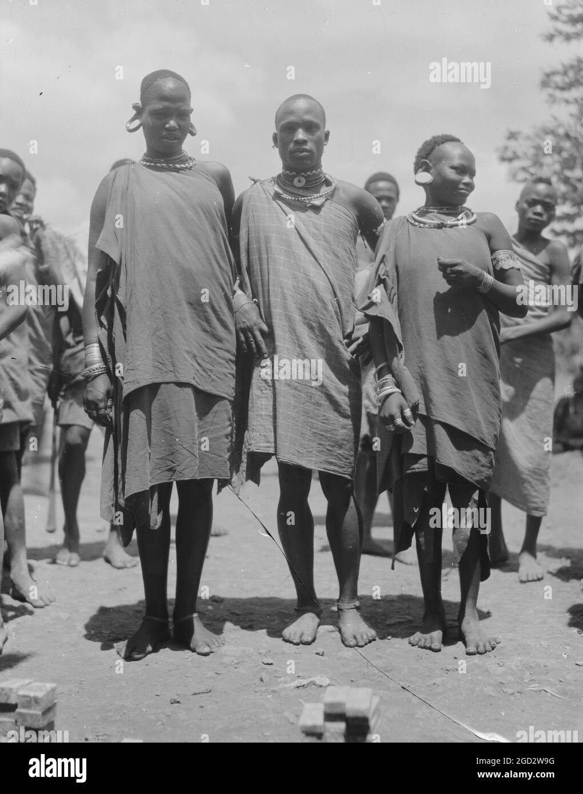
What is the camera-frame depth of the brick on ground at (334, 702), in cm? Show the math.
Edge pixels: (334, 686), (334, 721)
Real size across the line of sight ≈ 9.5 cm
Size in the image = 721 - 686 = 35 px
Focal length ≈ 930 px
Depth = focal length × real size / size in the image = 930 × 9.5 / 35 = 252.4 cm
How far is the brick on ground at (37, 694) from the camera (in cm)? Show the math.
Edge pixels: (18, 696), (56, 696)
Real size across the line of sight ≈ 11.1 cm
Size in the image = 56 - 18 = 38 px
Depth = focal length × real size / size in the image = 930 × 11.1 / 38 = 271.7 cm
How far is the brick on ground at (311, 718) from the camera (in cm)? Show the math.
Edge pixels: (312, 702), (312, 737)
Real size across the line of sight ≈ 9.6 cm
Size in the image = 737 - 702 = 35 px
Depth = focal length × real size / size in the image = 930 × 9.6 / 35 = 255.1 cm
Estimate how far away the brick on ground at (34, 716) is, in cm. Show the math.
Edge pixels: (14, 718), (56, 713)
Real size across the line of sight ≈ 12.0 cm
Size in the image = √((56 - 14)² + (718 - 713)²) = 42 px
Depth = focal length × real size / size in the image = 930 × 12.0 / 42 = 265.7 cm
